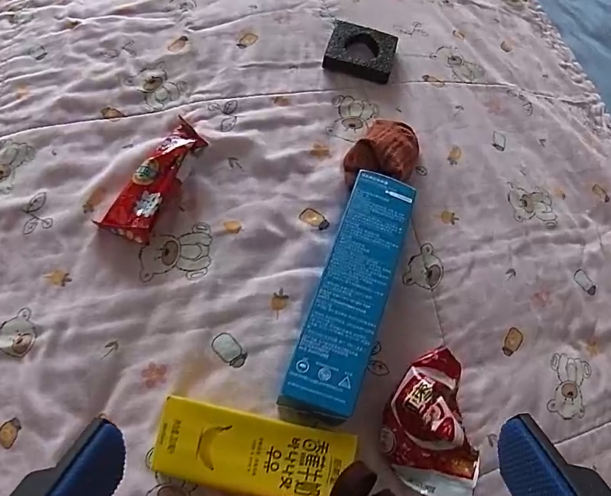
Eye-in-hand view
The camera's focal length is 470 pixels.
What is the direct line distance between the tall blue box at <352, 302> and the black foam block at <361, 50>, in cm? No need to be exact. 29 centimetres
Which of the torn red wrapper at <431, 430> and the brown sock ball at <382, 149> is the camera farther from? the brown sock ball
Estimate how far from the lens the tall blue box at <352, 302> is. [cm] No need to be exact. 30 centimetres
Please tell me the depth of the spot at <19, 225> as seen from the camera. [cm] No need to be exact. 33 centimetres
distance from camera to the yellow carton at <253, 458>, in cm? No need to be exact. 25 centimetres
